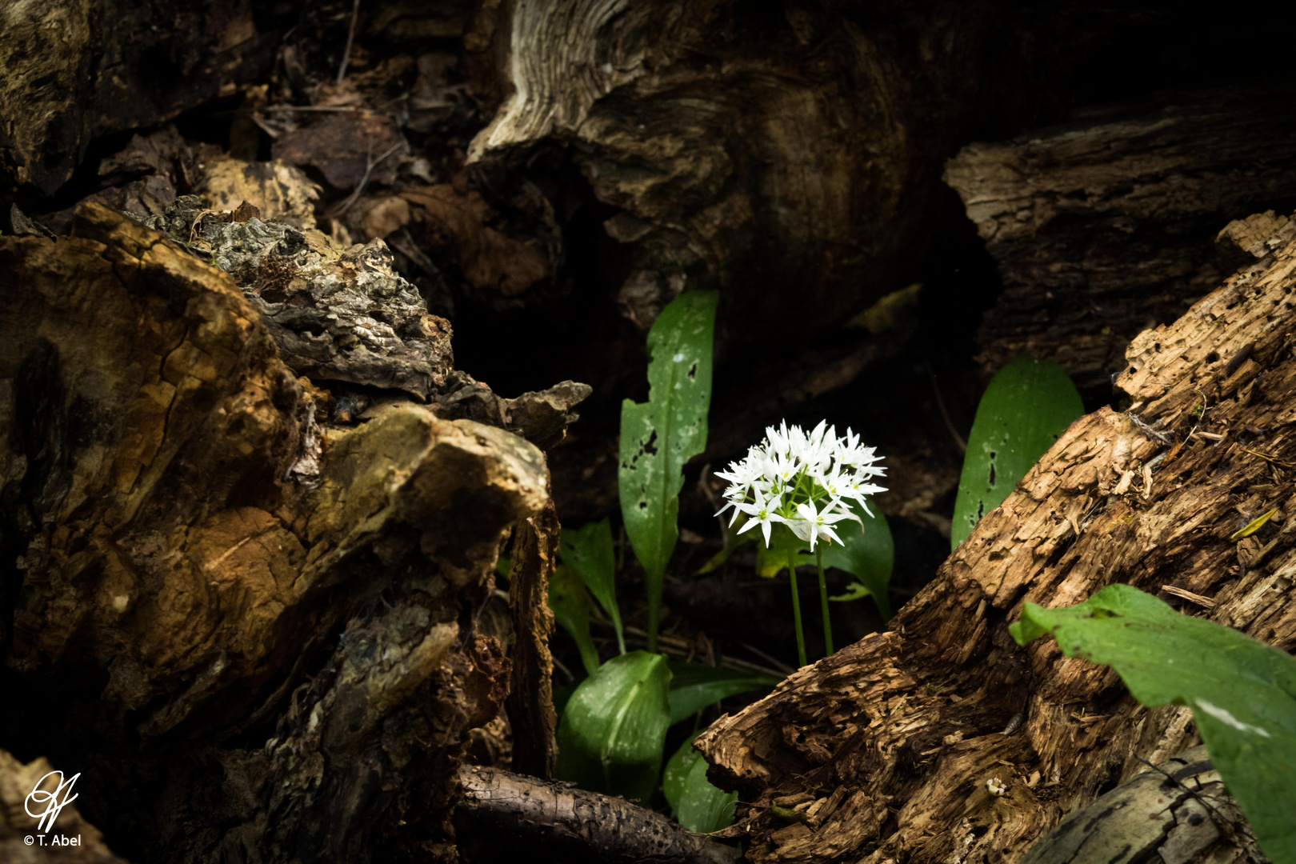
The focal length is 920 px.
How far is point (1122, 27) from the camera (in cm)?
28.8
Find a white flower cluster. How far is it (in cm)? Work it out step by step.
Pixel: (801, 481)
Edges: (725, 495), (884, 468)
Apparent size = √((884 − 725)² + (495 − 468)²) = 161 px
True size ≈ 3.9 cm
Depth = focal length × true size / apparent size = 920 × 3.9 / 161 = 22.3 cm
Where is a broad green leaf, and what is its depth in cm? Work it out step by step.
Pixel: (666, 434)
Edges: (648, 650), (690, 292)
Apparent size = √((690 − 648)² + (650 − 292)²) = 360 px
True size ≈ 11.0 cm
Depth = focal length × true size / apparent size = 920 × 11.0 / 360 = 28.1 cm
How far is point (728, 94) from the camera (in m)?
0.29
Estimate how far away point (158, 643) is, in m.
0.17
